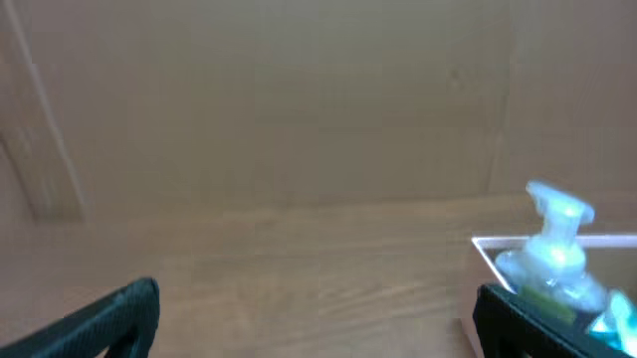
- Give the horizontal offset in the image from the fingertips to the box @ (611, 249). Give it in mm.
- Right 286mm
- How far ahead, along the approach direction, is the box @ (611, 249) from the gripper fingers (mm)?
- Roughly 182mm
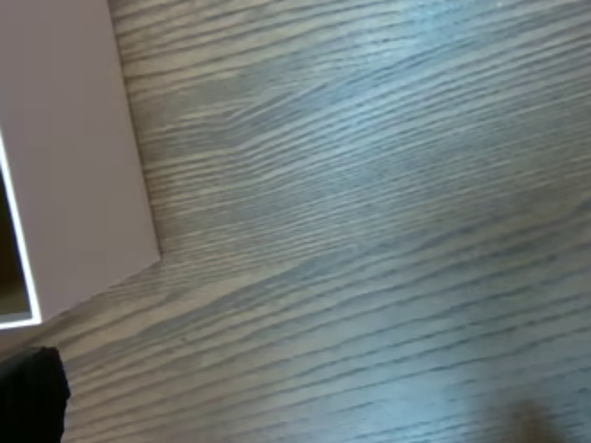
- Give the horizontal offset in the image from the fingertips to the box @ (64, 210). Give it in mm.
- Left 121mm
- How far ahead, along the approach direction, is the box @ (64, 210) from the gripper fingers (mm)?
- Roughly 156mm
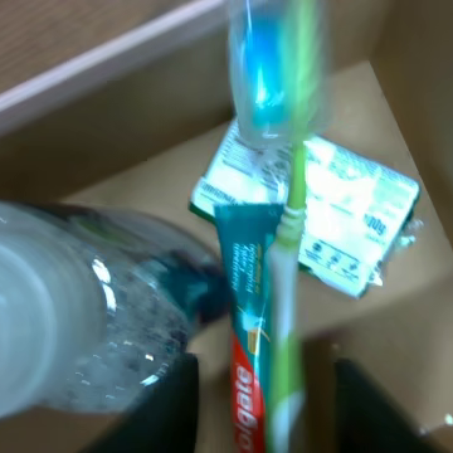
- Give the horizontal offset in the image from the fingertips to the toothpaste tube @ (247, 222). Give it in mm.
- Left 9mm
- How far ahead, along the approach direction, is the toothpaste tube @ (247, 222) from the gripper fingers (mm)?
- Roughly 88mm
